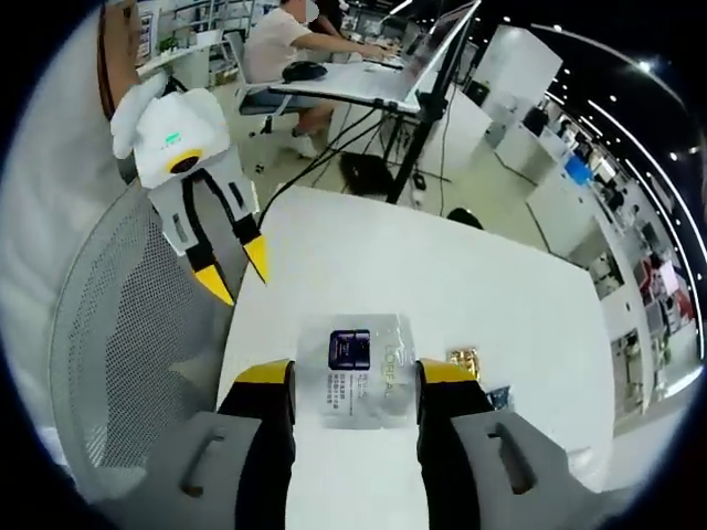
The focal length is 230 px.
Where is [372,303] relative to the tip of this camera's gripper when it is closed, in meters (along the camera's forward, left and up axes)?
(0.198, -0.013, -0.005)

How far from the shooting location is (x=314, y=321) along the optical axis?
0.413 feet

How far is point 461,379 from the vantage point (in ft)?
0.27

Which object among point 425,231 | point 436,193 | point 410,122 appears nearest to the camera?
point 425,231

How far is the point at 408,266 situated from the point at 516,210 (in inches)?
100.59

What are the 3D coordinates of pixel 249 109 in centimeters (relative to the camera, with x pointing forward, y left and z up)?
(109.0, 64.1, 90.8)

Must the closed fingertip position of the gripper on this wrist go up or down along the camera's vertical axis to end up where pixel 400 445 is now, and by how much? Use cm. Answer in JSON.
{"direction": "down", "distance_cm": 17.9}

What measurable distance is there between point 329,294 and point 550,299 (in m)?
0.55

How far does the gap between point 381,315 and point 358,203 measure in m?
0.33

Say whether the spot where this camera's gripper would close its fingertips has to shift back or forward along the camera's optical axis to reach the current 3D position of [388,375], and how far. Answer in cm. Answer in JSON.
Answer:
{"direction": "back", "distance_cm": 2.1}

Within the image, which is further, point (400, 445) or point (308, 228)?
point (308, 228)

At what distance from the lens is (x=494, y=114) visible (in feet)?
9.65

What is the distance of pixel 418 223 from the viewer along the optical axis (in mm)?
438

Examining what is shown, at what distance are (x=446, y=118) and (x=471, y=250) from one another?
154.0cm

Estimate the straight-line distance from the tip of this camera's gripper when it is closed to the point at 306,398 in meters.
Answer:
0.05

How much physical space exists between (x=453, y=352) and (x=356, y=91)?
45.3cm

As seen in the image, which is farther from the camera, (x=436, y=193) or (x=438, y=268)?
(x=436, y=193)

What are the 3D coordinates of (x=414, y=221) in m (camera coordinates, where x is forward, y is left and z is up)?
(0.440, -0.115, 0.075)

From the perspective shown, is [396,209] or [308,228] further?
[396,209]

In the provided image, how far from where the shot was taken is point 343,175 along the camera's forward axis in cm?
162.9

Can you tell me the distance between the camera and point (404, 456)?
0.699ft

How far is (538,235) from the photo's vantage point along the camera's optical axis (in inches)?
80.04

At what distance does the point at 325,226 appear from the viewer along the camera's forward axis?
1.241 ft

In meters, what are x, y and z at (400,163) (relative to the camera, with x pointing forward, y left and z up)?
(1.872, -0.389, 0.830)

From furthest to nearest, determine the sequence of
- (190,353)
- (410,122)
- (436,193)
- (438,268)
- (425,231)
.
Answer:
(410,122)
(436,193)
(425,231)
(438,268)
(190,353)

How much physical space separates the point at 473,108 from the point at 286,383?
6.692 ft

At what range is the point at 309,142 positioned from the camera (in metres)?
1.52
